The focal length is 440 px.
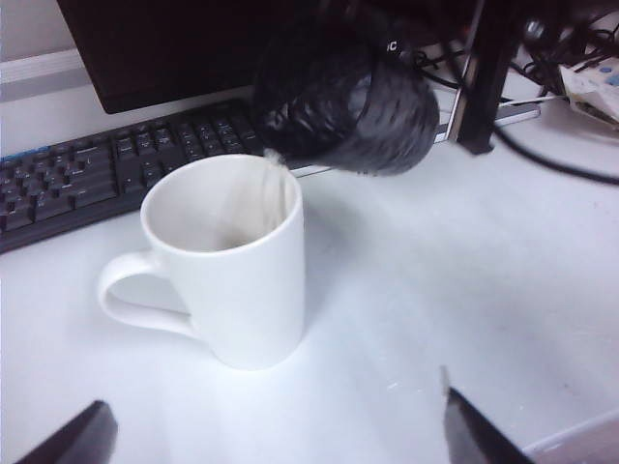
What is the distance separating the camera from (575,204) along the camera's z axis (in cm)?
39.8

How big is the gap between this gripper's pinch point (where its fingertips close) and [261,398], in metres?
0.20

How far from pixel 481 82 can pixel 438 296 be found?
0.19 m

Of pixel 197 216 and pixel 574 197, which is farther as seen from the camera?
pixel 574 197

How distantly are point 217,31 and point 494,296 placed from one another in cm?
31.5

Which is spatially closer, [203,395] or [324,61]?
[324,61]

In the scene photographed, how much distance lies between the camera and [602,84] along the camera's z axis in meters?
0.56

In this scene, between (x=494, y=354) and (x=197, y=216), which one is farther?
(x=494, y=354)

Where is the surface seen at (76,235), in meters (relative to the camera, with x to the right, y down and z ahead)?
(-0.220, 0.002, 0.404)

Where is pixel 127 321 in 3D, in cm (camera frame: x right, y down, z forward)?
(-11.2, 5.2, 25.8)

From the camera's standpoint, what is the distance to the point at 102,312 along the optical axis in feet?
1.11

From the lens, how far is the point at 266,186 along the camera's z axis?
0.26 m

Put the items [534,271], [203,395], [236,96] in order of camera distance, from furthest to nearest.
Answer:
[236,96] > [534,271] > [203,395]

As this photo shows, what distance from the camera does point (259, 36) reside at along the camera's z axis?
393 millimetres

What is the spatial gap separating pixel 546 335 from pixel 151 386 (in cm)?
27.1

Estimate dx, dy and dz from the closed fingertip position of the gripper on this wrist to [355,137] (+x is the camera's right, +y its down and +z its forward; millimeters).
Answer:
(29, -87, 132)

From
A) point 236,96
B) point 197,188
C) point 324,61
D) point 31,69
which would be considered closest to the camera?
point 324,61

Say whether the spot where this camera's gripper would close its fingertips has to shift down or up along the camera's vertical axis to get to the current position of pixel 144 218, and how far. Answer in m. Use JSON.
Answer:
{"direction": "up", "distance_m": 0.045}

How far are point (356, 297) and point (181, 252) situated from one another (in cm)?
16.4

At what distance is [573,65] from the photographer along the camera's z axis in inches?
24.38

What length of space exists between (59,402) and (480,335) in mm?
285

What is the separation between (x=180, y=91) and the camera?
403 mm

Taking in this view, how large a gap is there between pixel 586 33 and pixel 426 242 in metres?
0.50

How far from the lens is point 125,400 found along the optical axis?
28.7 centimetres

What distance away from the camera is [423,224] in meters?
0.39

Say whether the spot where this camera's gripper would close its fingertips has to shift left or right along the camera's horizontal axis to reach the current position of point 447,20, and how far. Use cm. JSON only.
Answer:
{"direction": "right", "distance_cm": 6.4}

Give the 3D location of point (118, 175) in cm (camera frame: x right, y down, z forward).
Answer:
(-19.0, -5.5, 42.0)
